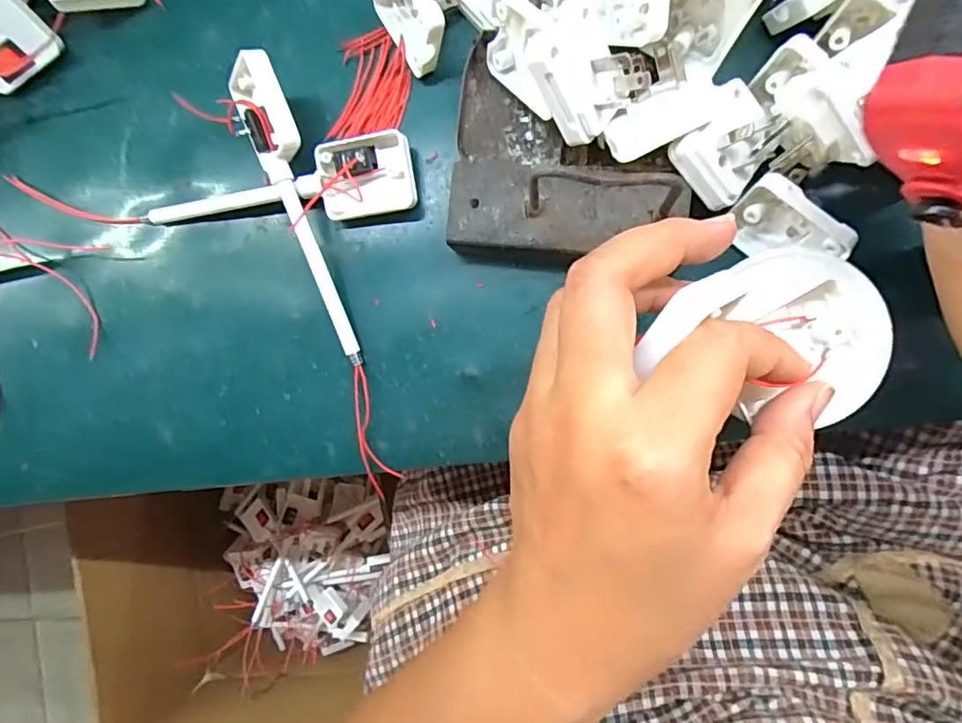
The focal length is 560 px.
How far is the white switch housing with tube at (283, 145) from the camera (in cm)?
28.5
